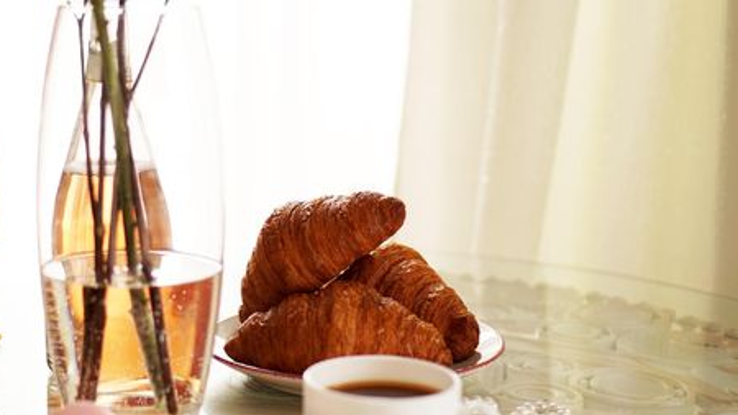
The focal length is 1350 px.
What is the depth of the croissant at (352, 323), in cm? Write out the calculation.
Edge pixels: (224, 347), (442, 334)
Actual span ≈ 17.7 cm
Span in pixels = √((442 − 224)² + (347 − 334)²) = 218 px
Depth = focal length × actual span ÷ span in pixels = 1350 × 17.7 ÷ 218 = 109.6 cm
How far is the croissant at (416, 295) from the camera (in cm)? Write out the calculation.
Edge pixels: (355, 261), (474, 354)
Actual span ≈ 13.1 cm
Span in pixels = √((474 − 355)² + (354 − 261)²) = 151 px
Depth = focal length × actual span ÷ span in pixels = 1350 × 13.1 ÷ 151 = 117.1 cm
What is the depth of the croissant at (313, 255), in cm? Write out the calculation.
Edge pixels: (241, 282), (406, 213)
Actual span ≈ 15.3 cm
Span in pixels = √((406 − 241)² + (282 − 213)²) = 179 px
Depth = focal length × actual span ÷ span in pixels = 1350 × 15.3 ÷ 179 = 115.4 cm
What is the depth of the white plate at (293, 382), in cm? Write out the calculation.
Edge pixels: (212, 353), (501, 359)
Actual span ≈ 24.1 cm
Span in pixels = √((501 − 212)² + (359 − 353)²) = 289 px
Depth = focal length × actual span ÷ span in pixels = 1350 × 24.1 ÷ 289 = 112.6 cm
